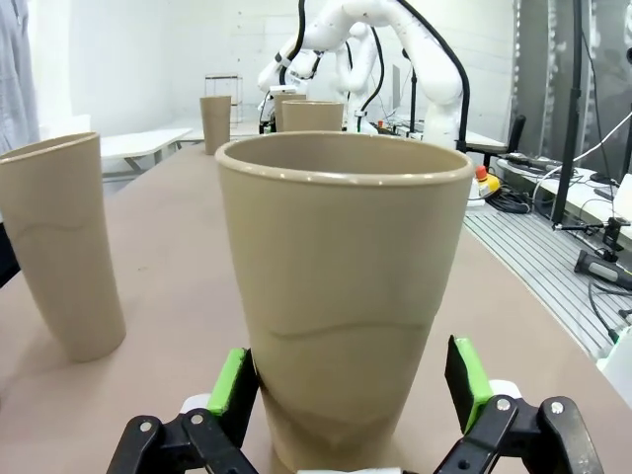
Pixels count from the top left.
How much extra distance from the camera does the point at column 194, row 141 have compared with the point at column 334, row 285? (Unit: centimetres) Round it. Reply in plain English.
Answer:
Behind the point at column 334, row 285, at a greater camera distance, sits the point at column 194, row 141, by 146 cm.
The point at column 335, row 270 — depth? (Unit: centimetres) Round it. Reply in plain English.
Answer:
The estimated depth of the point at column 335, row 270 from the camera is 8 cm.
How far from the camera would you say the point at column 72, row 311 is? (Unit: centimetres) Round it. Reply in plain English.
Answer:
The point at column 72, row 311 is at a depth of 21 cm.
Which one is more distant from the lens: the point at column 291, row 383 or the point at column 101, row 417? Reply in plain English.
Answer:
For the point at column 291, row 383 versus the point at column 101, row 417, the deeper object is the point at column 101, row 417.
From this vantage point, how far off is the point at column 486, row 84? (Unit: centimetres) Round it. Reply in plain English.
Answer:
Relative to the camera, the point at column 486, row 84 sits at a depth of 342 cm.
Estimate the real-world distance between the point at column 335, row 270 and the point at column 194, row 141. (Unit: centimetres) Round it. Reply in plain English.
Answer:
The real-world distance between the point at column 335, row 270 and the point at column 194, row 141 is approximately 165 cm.
